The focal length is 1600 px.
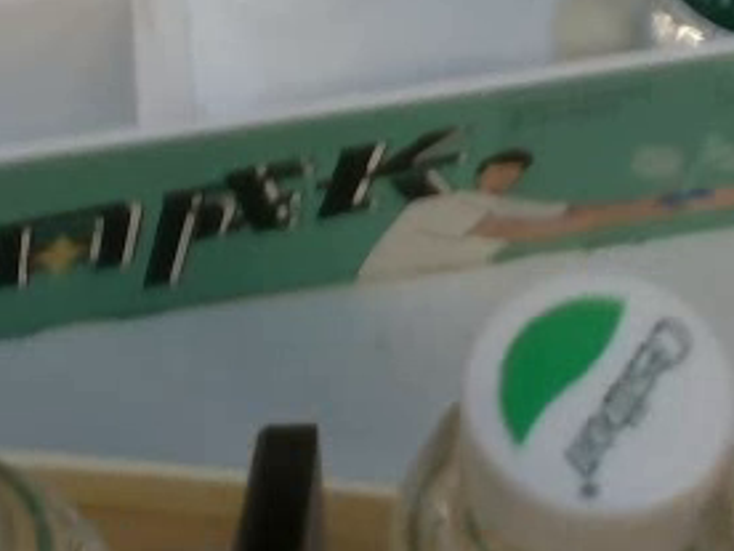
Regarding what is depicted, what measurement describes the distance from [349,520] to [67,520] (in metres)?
0.116

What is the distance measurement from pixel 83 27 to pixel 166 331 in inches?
3.26

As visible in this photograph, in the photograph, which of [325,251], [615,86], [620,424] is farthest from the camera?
[325,251]

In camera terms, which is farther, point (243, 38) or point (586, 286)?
point (243, 38)

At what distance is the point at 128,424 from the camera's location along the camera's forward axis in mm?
397

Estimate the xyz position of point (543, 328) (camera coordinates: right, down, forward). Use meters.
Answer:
(0.021, 0.006, 0.190)

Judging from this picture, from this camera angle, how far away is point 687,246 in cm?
40.6

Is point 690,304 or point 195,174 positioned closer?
point 195,174

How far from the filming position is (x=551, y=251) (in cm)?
40.7

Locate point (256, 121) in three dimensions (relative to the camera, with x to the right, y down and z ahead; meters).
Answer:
(-0.023, -0.033, 0.339)

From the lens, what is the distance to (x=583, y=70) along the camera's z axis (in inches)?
13.33

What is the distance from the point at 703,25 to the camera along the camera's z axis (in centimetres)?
39.1

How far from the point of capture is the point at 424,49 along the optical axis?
43.6cm

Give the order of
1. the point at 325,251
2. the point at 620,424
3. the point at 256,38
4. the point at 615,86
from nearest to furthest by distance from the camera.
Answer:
the point at 620,424, the point at 615,86, the point at 325,251, the point at 256,38

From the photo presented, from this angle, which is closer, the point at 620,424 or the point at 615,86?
the point at 620,424

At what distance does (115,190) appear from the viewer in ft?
1.167

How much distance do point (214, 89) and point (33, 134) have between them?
62 millimetres

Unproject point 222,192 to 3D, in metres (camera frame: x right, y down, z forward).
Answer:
(-0.033, -0.019, 0.362)

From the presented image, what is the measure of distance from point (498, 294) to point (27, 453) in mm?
121

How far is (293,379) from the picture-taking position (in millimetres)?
399

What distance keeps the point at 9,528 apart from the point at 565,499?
9.7 cm

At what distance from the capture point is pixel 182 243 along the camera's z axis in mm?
380

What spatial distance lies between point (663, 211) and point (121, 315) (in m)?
0.138
